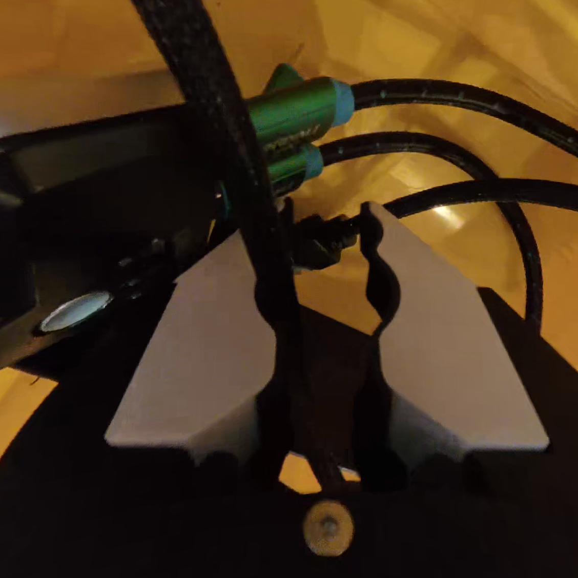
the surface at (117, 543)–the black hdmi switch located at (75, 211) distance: 4.5 cm
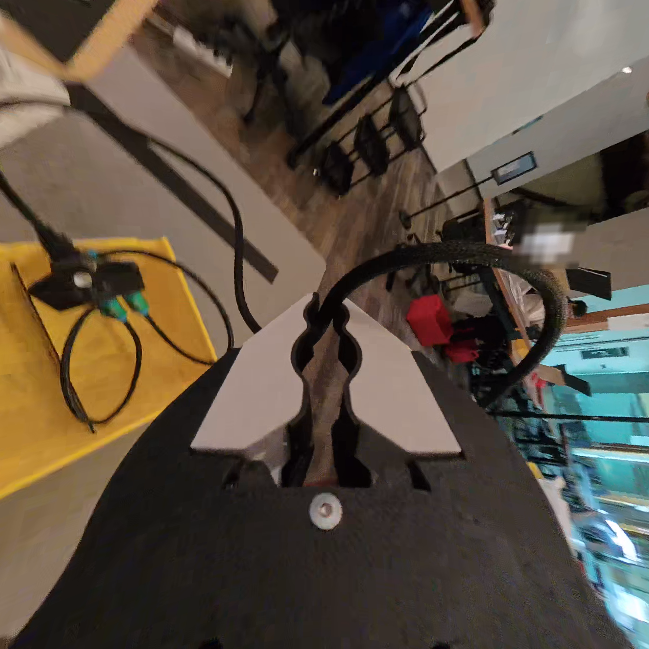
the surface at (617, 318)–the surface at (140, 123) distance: 457.4 cm
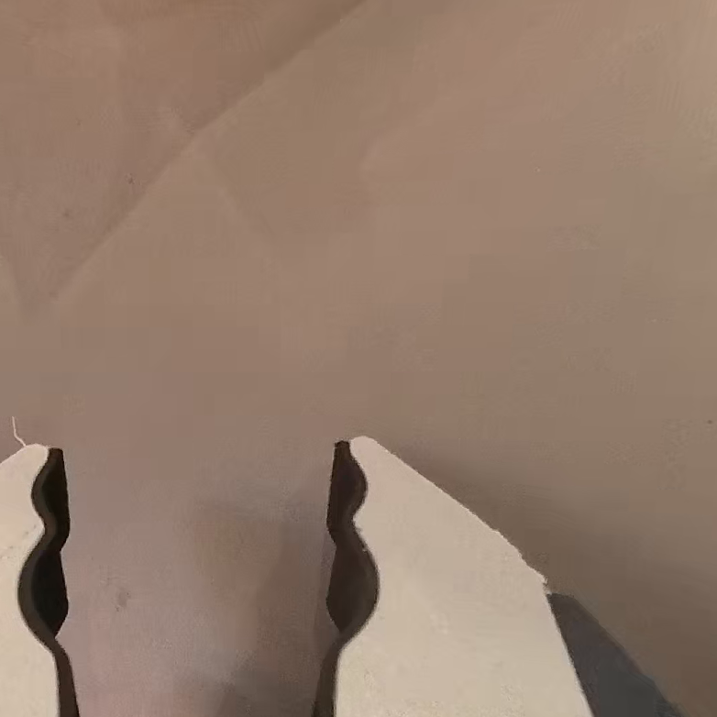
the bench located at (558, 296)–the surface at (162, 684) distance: 11.2 cm
